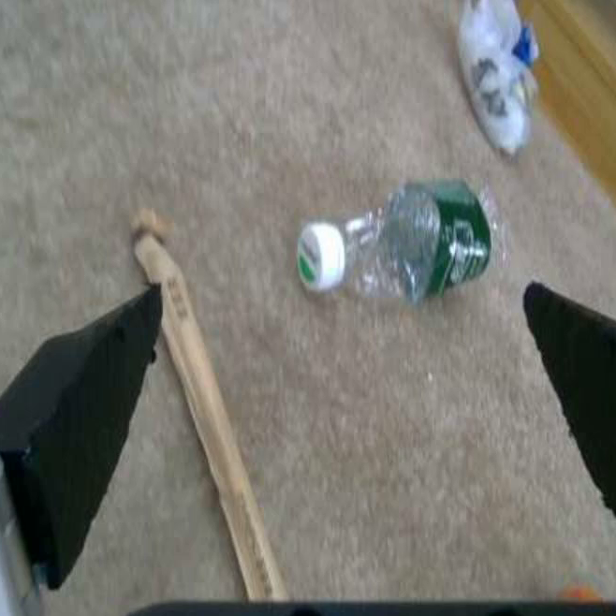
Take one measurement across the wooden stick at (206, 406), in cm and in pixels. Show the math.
Actual size ≈ 1.8 cm
Opposite edges: (190, 411), (223, 401)
Size in the image = √((223 - 190)² + (411 - 401)²) = 34 px
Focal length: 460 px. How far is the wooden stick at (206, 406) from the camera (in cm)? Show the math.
Depth = focal length × actual size / size in the image = 460 × 1.8 / 34 = 24.4 cm
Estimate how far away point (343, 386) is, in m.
0.30
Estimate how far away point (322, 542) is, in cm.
25.1
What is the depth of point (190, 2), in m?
0.34
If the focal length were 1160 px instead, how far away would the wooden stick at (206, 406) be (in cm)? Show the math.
Depth = focal length × actual size / size in the image = 1160 × 1.8 / 34 = 61.4 cm
